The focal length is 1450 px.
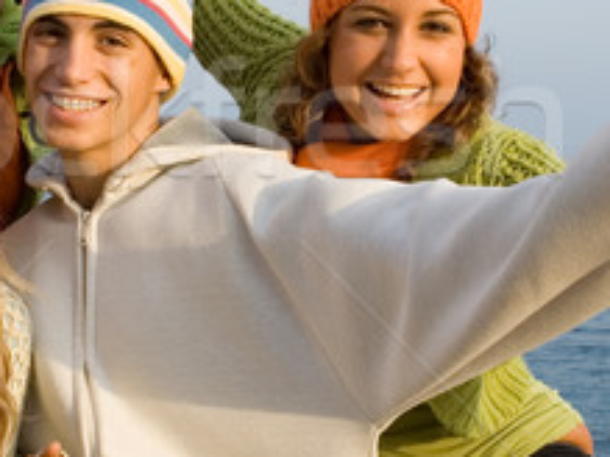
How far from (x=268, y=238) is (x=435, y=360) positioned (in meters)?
0.52

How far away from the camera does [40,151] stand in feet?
12.7

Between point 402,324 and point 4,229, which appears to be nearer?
point 402,324

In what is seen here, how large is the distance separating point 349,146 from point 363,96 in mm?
147

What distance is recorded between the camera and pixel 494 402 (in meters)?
3.34

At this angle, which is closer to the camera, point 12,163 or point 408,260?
point 408,260

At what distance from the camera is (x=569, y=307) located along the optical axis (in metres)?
2.38

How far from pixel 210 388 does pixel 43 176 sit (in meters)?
0.65

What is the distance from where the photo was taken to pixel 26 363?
10.6 feet

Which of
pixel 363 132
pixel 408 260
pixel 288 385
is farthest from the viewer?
pixel 363 132

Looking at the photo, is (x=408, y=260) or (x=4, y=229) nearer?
(x=408, y=260)

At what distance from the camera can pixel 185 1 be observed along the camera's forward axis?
11.6 feet

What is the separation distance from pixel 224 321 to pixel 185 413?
22 cm

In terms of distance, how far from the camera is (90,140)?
325cm

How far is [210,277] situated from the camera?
3.14 m

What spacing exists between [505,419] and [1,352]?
1152mm

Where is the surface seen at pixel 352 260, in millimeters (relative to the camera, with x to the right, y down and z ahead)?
(88, 59, 2765)

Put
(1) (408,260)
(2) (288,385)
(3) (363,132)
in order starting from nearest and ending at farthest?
(1) (408,260) → (2) (288,385) → (3) (363,132)

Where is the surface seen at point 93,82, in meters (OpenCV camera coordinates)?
(-0.49, -0.33, 3.29)

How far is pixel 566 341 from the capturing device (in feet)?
140

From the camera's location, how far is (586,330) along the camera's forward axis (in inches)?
1738

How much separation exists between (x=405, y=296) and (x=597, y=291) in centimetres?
42

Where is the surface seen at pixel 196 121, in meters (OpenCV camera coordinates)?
(-0.26, -0.25, 3.39)
